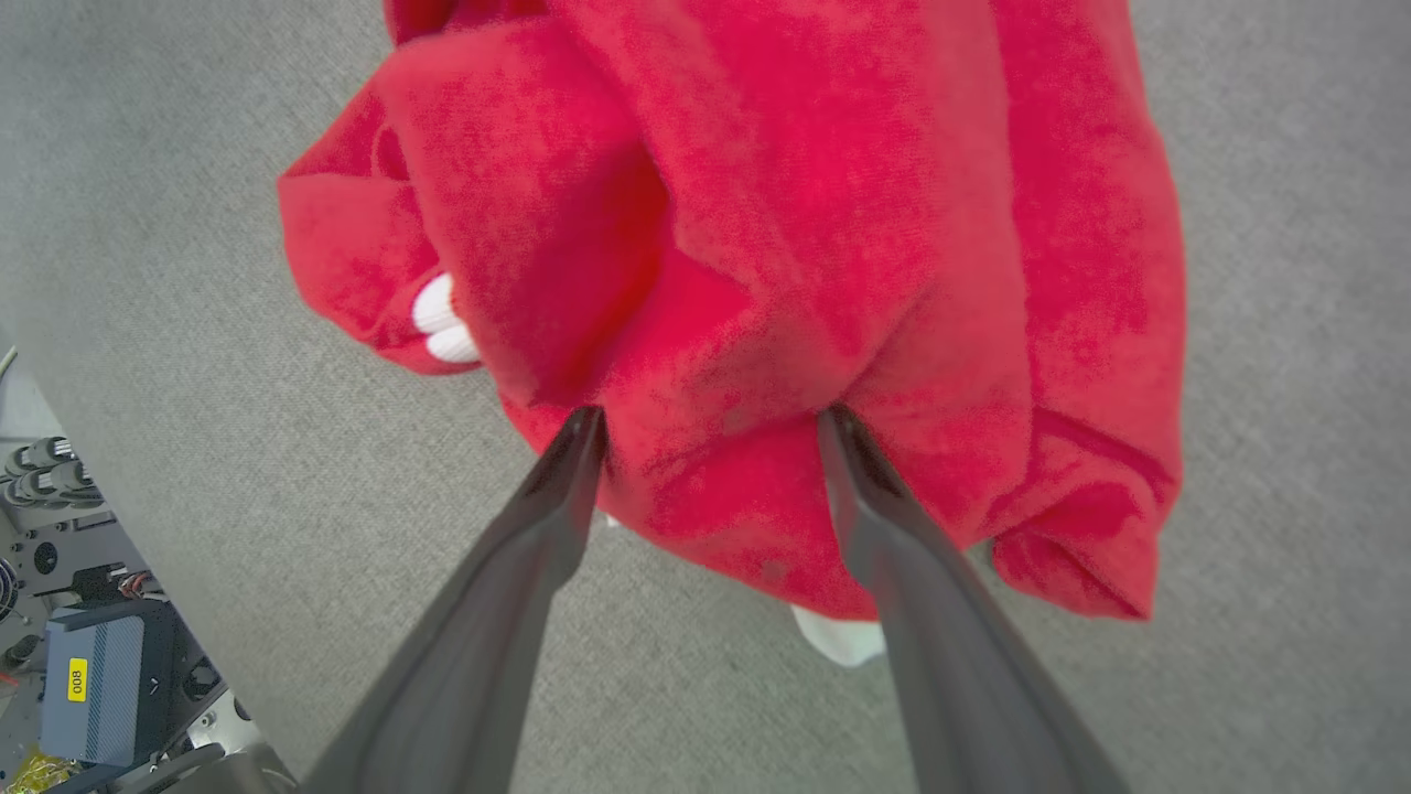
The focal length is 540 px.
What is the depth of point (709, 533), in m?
0.101
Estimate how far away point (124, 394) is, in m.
0.175
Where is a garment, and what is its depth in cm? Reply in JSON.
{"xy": [732, 213], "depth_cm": 7.5}
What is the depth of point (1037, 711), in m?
0.056
